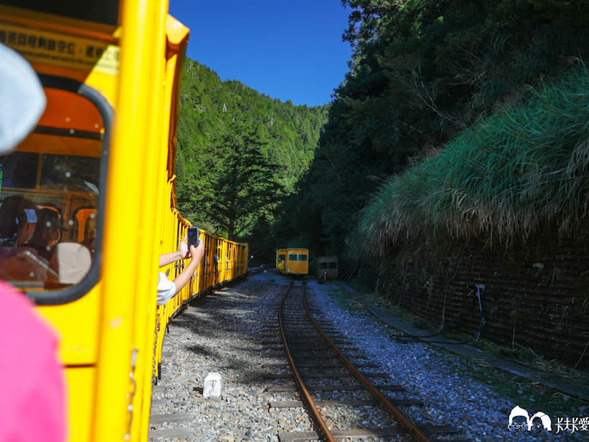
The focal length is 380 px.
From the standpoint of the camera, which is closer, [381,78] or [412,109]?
[412,109]

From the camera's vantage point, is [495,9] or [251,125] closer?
[495,9]

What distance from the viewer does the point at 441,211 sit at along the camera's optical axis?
8.94 metres

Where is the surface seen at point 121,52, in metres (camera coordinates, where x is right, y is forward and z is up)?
(-0.66, 1.44, 0.64)

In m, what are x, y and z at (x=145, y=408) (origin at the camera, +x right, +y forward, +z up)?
(-0.83, 2.12, -1.05)

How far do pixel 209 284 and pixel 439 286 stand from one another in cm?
909

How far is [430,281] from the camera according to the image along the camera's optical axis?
11.0 m

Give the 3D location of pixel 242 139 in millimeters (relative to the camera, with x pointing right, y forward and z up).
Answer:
(-5696, 41583, 8954)

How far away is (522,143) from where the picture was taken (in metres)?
7.23

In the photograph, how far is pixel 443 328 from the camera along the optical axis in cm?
932

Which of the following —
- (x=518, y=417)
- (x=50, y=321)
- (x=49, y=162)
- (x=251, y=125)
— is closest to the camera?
(x=50, y=321)

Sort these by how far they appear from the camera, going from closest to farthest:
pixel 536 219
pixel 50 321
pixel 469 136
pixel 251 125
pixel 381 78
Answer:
pixel 50 321 < pixel 536 219 < pixel 469 136 < pixel 381 78 < pixel 251 125

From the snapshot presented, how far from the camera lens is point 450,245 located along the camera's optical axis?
9.97 m

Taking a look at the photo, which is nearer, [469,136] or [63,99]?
[63,99]

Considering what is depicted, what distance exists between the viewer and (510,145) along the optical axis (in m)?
7.61

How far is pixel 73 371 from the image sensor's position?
54.4 inches

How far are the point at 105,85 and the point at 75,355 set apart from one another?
1.02 metres

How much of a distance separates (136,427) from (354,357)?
614 centimetres

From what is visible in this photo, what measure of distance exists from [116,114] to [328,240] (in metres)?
33.9

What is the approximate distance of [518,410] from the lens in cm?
455

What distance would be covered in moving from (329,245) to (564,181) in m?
30.6

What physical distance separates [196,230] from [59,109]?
4.30 feet

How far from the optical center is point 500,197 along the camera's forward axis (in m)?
7.25
